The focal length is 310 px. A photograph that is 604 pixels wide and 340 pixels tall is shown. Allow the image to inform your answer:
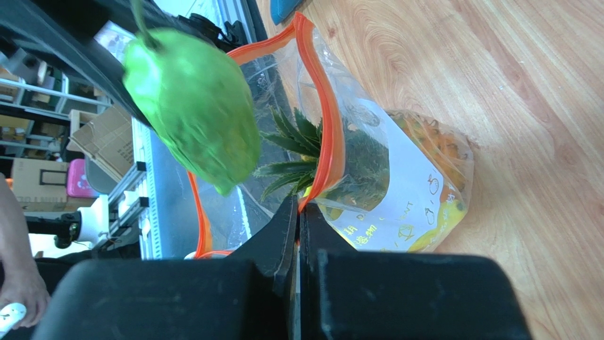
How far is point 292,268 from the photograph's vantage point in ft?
0.269

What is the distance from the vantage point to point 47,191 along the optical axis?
3.390 metres

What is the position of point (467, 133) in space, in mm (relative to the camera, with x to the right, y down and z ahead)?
(175, -36, 313)

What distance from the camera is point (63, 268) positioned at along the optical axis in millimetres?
906

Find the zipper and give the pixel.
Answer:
(331, 106)

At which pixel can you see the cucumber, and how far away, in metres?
(195, 114), 0.109 metres

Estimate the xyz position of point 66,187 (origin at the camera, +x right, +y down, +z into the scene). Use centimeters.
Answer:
(-272.3, 22.0, 353.6)

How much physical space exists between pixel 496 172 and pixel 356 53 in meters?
0.236

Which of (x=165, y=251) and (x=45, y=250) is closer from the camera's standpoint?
(x=165, y=251)

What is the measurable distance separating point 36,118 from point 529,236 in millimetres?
5171

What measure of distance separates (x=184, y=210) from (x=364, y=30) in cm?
53.3

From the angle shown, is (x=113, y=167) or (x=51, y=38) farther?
(x=113, y=167)

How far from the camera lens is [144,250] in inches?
32.51

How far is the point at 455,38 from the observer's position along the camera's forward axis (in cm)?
33.1

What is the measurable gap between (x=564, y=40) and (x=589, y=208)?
148 millimetres

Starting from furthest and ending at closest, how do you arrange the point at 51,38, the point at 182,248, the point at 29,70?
the point at 182,248
the point at 29,70
the point at 51,38

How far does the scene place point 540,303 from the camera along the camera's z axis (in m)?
0.259

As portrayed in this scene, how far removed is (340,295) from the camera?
32 mm

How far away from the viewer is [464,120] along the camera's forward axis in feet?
1.035
